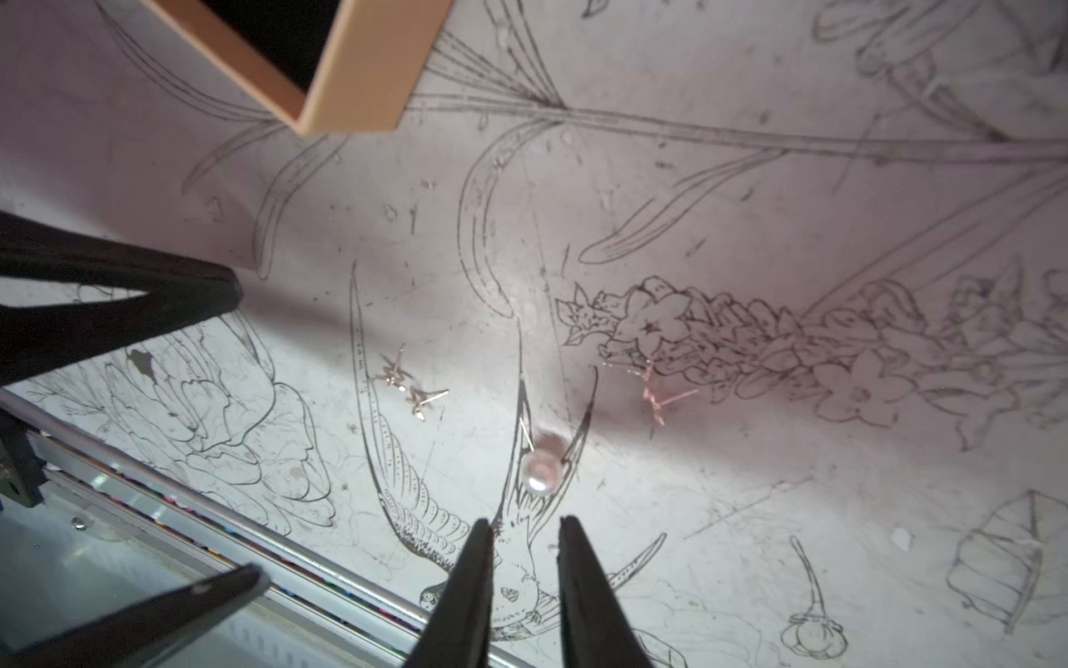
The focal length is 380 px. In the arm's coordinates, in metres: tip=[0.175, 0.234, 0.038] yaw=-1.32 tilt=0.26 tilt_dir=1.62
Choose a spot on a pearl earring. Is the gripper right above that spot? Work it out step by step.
Pearl earring: pixel (541, 471)
Going straight down, the gripper lands at: (552, 450)
Gap right in the picture: about -0.003 m
Gap up in the picture: about -0.008 m
Picture right, in the arm's axes = (cos(yaw), sin(yaw)) = (cos(-1.32), sin(-1.32)) = (0.248, -0.969)
Picture up, in the arm's axes = (-sin(yaw), cos(yaw)) = (0.969, 0.248)
Move = gap right * picture right + gap up * picture up = -0.003 * (0.248, -0.969) + (-0.008) * (0.969, 0.248) = (-0.008, 0.001) m
Goal = tip + move = (0.175, 0.234) + (-0.008, 0.001) = (0.167, 0.235) m
Distance to move = sqrt((-0.008)^2 + 0.001^2) = 0.008 m
Lined up (within 0.02 m)? 0.008 < 0.02, so yes
